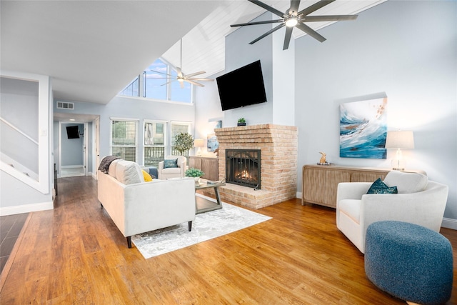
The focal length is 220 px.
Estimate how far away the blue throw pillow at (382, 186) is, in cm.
261.1
